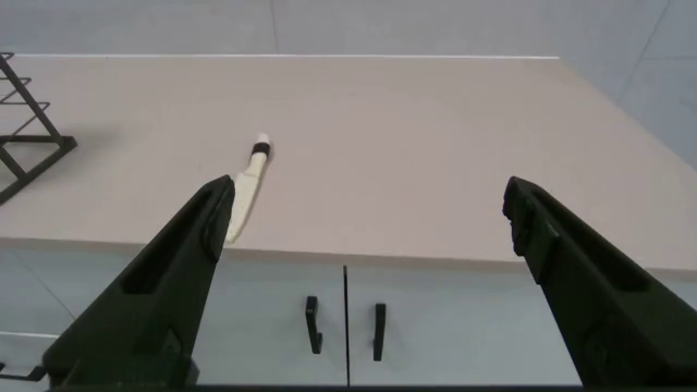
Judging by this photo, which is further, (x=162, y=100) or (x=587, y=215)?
(x=162, y=100)

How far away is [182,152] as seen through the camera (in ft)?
1.39

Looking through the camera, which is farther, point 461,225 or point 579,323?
point 461,225

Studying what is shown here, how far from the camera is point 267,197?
1.199 feet

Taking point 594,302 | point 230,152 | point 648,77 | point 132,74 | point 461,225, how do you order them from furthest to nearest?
point 648,77 → point 132,74 → point 230,152 → point 461,225 → point 594,302

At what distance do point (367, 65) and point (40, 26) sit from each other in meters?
0.74

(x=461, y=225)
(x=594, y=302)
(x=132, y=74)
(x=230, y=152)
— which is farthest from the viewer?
(x=132, y=74)

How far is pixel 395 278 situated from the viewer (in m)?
0.38

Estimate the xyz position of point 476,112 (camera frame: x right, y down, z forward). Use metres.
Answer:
(0.180, -0.114, 0.490)

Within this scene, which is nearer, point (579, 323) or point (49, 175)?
point (579, 323)

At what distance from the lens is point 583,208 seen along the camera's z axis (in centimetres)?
35.5

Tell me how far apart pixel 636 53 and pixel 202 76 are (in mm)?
891

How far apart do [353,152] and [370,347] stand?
0.26 metres

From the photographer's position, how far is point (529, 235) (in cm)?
10.9

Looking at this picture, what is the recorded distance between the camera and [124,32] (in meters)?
0.74

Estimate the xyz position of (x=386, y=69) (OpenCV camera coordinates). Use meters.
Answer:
(0.068, -0.212, 0.597)

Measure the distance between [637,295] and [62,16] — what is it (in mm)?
1058

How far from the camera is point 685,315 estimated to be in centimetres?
6.8

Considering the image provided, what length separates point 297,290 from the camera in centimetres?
40.8

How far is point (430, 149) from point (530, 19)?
0.52m

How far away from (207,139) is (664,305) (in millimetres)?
451

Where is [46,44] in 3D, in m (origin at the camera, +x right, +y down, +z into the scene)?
(-0.599, -0.303, 0.709)

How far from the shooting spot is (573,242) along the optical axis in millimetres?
90
